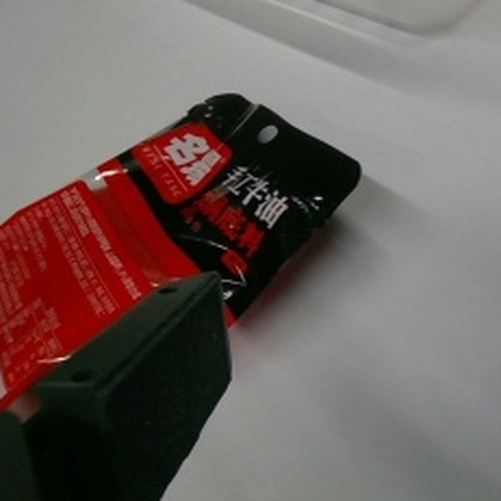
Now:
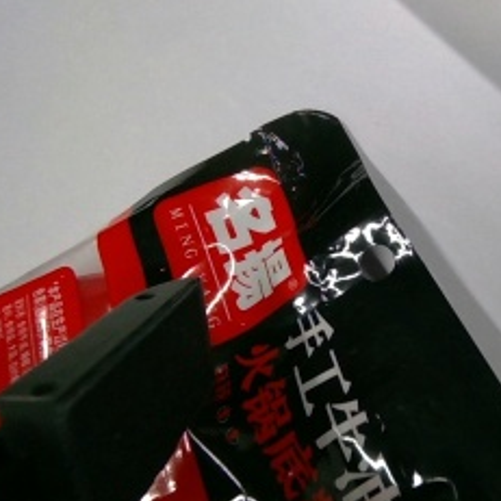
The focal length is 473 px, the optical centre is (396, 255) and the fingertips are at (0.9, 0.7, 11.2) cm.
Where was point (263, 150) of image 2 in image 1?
[198, 116]
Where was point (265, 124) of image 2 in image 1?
[194, 105]
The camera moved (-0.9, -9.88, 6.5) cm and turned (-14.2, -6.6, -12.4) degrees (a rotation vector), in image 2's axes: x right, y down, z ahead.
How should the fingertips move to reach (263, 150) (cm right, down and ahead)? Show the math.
Same point in image 1: (198, 116)
Lens distortion: small
Without the rotation = (198, 116) rotated by (14.2, 6.6, 12.4) degrees = (289, -54)
Disparity in y = -54 - 150 = -204 px
Pixels from centre = -54 - 255 = -309 px
Depth = (focal length × move down - pixels from centre × move ahead) / disparity = (473 × (-9.88) - (-309) × 6.5) / (-204) = (-4673.24 - (-2008.5)) / (-204) = -2664.74 / (-204) = 13.1 cm
Right of the camera = (x - centre x) × depth / focal length = (263 - 396) × 13.1 / 473 = -3.7 cm
Down from the camera = (y - centre y) × depth / focal length = (150 - 255) × 13.1 / 473 = -2.9 cm
From the fingertips = (right, down, depth) - fingertips = (-3.7, -2.9, 13.1) - (0.9, 0.7, 11.2) = (-4.6, -3.6, 1.9) cm
If I closed now, would that point be between the fingertips? no
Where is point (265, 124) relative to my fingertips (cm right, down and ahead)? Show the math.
Same point in image 1: (194, 105)
Lens distortion: small
Without the rotation = (194, 105) rotated by (14.2, 6.6, 12.4) degrees = (287, -68)
Disparity in y = -68 - 124 = -192 px
Pixels from centre = -68 - 255 = -323 px
Depth = (focal length × move down - pixels from centre × move ahead) / disparity = (473 × (-9.88) - (-323) × 6.5) / (-192) = (-4673.24 - (-2099.5)) / (-192) = -2573.74 / (-192) = 13.4 cm
Right of the camera = (x - centre x) × depth / focal length = (265 - 396) × 13.4 / 473 = -3.7 cm
Down from the camera = (y - centre y) × depth / focal length = (124 - 255) × 13.4 / 473 = -3.7 cm
From the fingertips = (right, down, depth) - fingertips = (-3.7, -3.7, 13.4) - (0.9, 0.7, 11.2) = (-4.6, -4.4, 2.2) cm
If I closed now, would that point be between the fingertips? no
